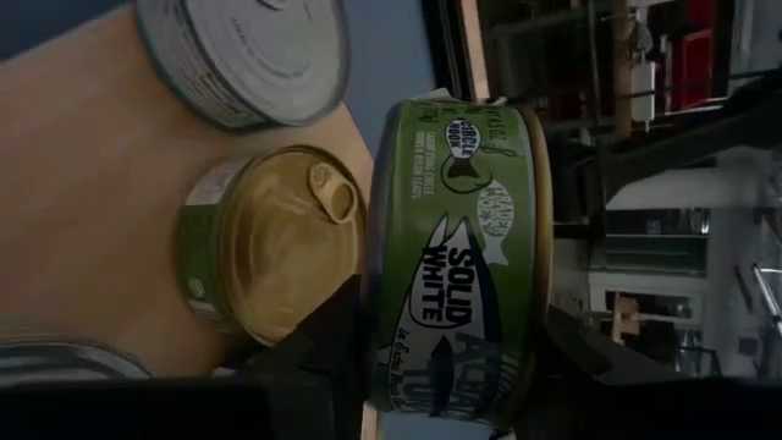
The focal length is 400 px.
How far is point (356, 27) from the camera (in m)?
0.328
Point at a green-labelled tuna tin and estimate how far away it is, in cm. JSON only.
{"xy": [460, 243], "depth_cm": 7.8}
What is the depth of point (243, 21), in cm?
15.5
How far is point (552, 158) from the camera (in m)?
0.424
